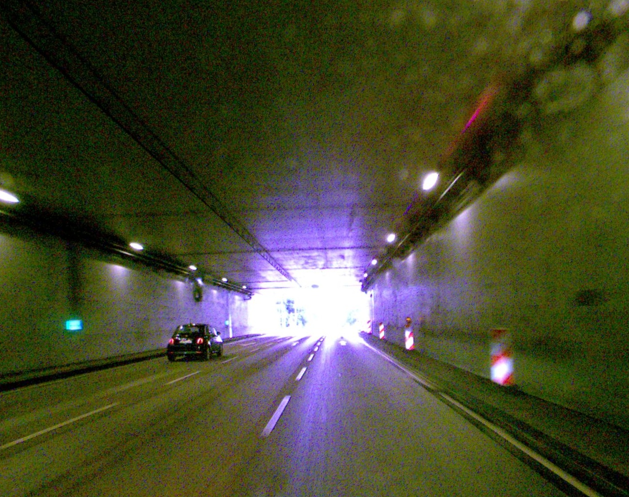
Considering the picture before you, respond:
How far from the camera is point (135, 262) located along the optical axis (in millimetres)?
23077

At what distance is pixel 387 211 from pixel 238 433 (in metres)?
12.3

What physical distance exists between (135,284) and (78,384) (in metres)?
10.6

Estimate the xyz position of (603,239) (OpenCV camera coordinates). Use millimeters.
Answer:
(3673, -98, 6161)

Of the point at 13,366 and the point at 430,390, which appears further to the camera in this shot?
the point at 13,366

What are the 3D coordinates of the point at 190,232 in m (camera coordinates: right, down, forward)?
(-4.84, -0.52, 19.55)

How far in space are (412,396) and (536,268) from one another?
10.3 feet

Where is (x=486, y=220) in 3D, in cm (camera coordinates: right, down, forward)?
(375, -56, 1062)

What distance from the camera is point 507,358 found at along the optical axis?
9.01 meters

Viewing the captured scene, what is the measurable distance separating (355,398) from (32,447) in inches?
206

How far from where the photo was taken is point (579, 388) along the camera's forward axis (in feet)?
21.6

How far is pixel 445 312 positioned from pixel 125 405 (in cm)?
949

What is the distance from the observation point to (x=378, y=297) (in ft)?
119

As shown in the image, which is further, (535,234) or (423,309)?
(423,309)

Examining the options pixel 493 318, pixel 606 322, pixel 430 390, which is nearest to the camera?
pixel 606 322

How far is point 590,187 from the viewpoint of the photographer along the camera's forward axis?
21.3ft

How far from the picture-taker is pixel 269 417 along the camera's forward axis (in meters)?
7.25

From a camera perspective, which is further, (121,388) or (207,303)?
(207,303)

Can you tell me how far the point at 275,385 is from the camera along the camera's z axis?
10.9 m

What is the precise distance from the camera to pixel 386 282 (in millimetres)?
30721

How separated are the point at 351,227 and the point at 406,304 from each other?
518 centimetres

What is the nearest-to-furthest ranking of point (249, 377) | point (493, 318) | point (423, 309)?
point (493, 318)
point (249, 377)
point (423, 309)

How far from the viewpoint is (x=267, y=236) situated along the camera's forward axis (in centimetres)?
2129
